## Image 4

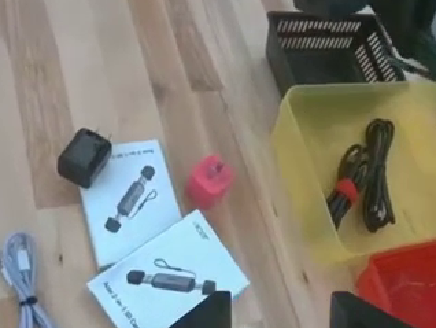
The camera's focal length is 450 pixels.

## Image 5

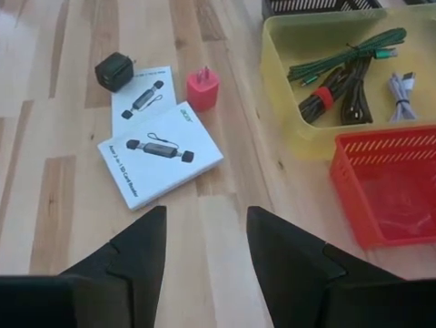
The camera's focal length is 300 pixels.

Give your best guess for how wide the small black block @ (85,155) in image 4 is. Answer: roughly 3.4 cm
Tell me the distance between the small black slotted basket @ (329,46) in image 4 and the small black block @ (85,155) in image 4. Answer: It comes to 35.6 cm.
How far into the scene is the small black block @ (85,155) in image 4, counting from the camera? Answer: Around 37.9 cm.
